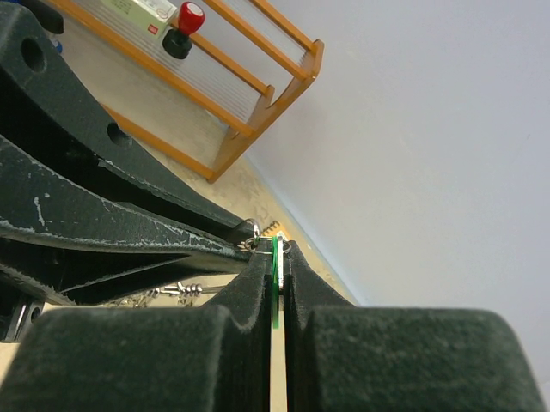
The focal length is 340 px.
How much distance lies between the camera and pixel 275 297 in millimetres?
103

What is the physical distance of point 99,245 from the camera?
3.86 inches

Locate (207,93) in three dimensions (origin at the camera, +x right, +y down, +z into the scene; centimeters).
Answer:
(-11.6, -18.5, 53.4)

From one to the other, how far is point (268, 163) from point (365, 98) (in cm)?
26.0

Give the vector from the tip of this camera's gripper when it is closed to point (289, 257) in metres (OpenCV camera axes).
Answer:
(0.004, 0.001, -0.031)

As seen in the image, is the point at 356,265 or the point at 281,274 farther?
the point at 356,265

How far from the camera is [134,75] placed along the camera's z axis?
0.65 m

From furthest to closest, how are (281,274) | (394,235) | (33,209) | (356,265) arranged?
(356,265) → (394,235) → (281,274) → (33,209)

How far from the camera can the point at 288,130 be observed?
2.284 feet

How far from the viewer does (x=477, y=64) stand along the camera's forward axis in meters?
0.48

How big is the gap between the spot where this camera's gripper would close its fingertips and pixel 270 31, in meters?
0.41

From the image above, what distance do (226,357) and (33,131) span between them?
8.8 centimetres

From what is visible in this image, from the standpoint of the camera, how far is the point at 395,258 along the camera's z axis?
0.69 meters

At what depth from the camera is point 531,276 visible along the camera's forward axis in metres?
0.57

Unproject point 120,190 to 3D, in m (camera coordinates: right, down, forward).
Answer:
(-0.053, -0.006, 0.111)

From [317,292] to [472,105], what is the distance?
0.54 meters

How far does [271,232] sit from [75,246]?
590 millimetres

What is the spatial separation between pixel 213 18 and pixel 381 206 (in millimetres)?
492

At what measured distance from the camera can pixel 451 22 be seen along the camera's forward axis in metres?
0.48

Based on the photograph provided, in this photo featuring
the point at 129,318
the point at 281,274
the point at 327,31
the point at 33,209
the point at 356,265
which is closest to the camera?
the point at 129,318

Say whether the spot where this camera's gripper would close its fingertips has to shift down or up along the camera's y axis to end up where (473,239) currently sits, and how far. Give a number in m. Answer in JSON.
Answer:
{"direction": "down", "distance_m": 0.035}

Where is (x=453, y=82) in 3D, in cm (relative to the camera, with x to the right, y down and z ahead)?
(26.3, -19.5, 51.0)

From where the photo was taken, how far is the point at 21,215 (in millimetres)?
77

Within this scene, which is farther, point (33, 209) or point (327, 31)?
point (327, 31)

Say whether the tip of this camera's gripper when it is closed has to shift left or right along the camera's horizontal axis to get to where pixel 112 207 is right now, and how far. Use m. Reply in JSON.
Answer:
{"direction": "left", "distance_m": 0.051}

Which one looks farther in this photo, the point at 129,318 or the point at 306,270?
the point at 306,270
